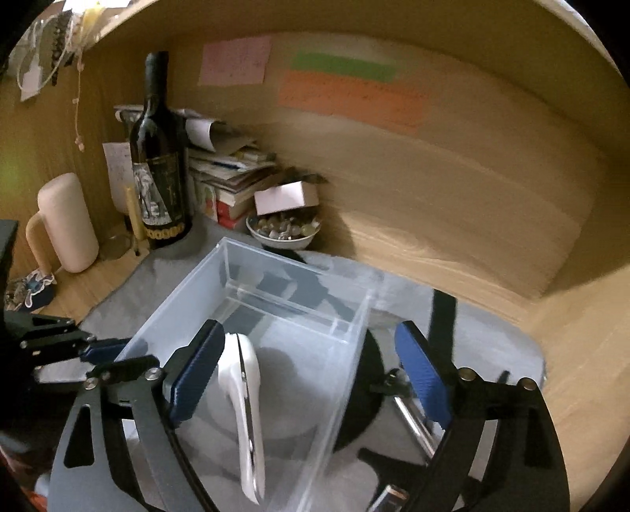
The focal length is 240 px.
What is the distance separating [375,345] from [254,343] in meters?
0.13

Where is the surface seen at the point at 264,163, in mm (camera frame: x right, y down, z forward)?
(-62, -136, 315)

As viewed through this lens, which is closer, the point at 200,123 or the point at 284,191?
the point at 200,123

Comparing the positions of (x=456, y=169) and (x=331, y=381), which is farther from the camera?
(x=456, y=169)

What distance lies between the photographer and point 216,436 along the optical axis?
0.517 ft

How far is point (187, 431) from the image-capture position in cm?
15.4

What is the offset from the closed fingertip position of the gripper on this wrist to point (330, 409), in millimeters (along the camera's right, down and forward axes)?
(19, 103, 68)

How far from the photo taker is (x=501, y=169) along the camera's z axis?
0.749ft

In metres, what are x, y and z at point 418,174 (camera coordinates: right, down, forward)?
(0.148, -0.118, 0.291)

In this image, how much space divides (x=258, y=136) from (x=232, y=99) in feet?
0.29

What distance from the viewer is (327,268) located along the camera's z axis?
0.34m

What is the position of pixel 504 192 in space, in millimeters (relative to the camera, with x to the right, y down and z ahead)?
(267, -94, 242)

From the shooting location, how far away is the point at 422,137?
0.26 metres

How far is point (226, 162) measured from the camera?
0.935 ft

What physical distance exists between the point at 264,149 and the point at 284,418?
37.1 centimetres

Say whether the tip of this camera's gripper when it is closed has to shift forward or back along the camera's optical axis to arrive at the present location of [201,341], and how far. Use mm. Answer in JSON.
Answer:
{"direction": "back", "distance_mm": 43}

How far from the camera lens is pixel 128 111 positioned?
0.24 m

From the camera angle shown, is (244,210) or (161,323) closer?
(161,323)

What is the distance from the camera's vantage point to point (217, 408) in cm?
17.9

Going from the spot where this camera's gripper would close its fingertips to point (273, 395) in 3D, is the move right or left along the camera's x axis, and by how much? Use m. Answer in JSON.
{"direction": "left", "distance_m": 0.034}

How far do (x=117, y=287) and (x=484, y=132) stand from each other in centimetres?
52.6

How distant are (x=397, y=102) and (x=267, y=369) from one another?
1.141 feet

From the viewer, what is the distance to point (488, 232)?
0.926 feet

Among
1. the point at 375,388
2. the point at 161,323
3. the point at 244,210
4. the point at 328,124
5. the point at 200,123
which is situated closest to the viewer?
the point at 161,323

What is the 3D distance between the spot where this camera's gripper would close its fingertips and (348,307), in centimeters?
11.8

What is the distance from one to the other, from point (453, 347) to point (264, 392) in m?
0.23

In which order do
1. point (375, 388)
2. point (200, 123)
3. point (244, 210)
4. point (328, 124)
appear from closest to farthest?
point (375, 388)
point (200, 123)
point (328, 124)
point (244, 210)
